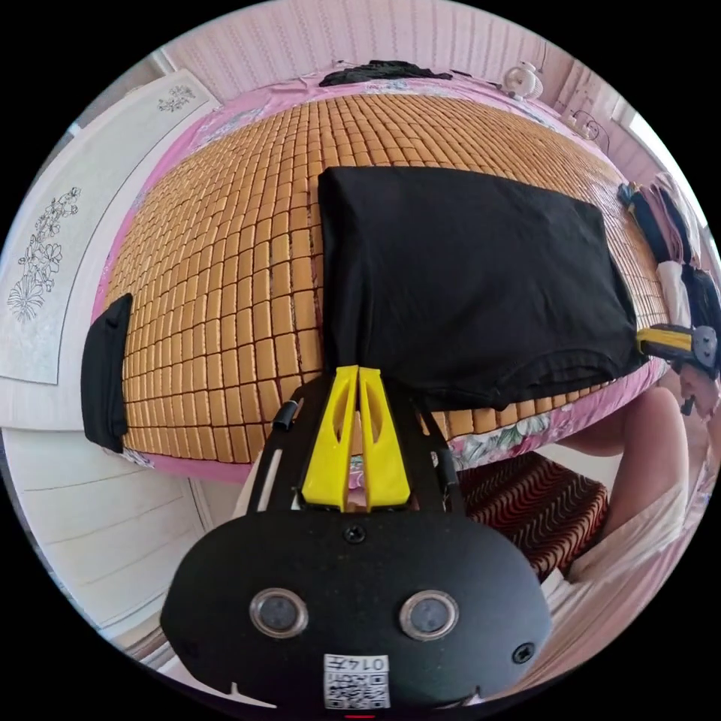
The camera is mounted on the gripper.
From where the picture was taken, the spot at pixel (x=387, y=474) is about 6.7 centimetres away.
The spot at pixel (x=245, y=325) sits 21.3 centimetres from the camera.
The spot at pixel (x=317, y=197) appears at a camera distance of 22.5 centimetres.
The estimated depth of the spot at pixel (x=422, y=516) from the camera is 4.9 centimetres.
